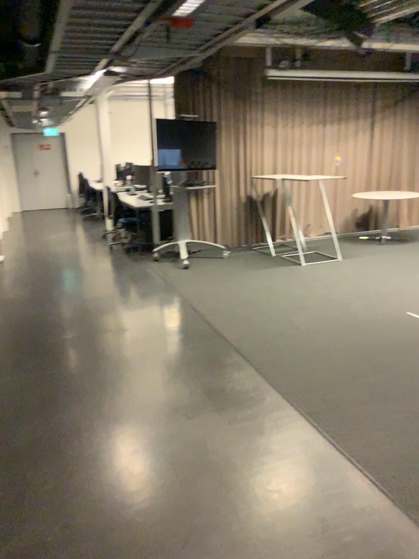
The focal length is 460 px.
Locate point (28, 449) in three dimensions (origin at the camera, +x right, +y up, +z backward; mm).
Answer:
(-954, -934, -2441)

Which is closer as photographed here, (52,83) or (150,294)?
(52,83)

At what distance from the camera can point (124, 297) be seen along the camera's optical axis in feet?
16.0

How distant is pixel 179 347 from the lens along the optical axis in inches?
145

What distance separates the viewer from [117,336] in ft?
12.8

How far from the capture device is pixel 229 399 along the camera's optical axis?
2895 mm

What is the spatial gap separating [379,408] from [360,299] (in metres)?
2.04

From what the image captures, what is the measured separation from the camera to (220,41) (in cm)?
287

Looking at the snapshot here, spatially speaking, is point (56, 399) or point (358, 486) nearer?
point (358, 486)

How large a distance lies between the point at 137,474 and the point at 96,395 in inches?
33.5

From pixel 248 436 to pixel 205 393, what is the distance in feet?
1.76

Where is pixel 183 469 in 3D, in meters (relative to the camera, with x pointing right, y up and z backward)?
(-0.12, -0.96, -2.26)

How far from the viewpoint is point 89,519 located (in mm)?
1963

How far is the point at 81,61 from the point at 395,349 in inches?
119

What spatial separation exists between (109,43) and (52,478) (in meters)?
2.33

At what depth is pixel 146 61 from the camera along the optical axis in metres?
3.19

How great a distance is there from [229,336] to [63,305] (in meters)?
1.84

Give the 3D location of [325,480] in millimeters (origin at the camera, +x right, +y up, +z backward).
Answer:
(543, -963, -2146)

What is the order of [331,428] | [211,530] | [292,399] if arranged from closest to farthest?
[211,530] < [331,428] < [292,399]

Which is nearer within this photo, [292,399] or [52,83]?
[292,399]

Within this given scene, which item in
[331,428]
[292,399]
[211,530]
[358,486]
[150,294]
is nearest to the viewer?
[211,530]

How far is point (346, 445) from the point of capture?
94.2 inches

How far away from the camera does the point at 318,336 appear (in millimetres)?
3799
